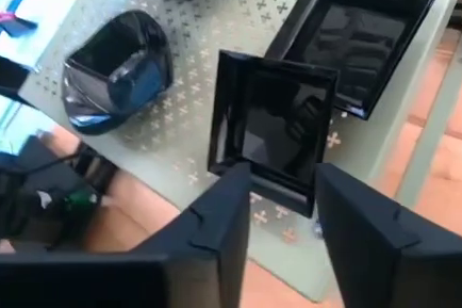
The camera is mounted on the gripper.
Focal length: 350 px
> Fingertips: closer than 4 centimetres to the small square black plate at (275,94)?
Options: No | Yes
No
